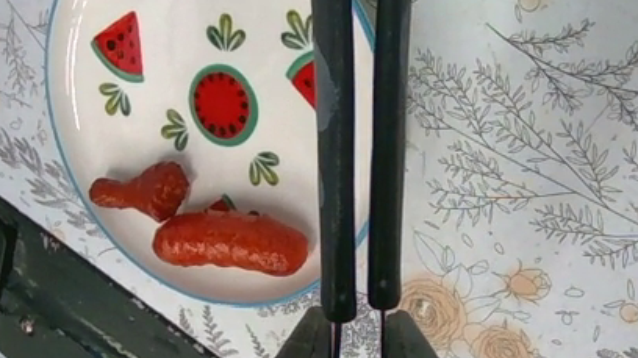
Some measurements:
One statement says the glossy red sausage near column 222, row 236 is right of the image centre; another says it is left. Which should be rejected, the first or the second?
the first
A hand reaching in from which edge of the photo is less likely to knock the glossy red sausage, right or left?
right
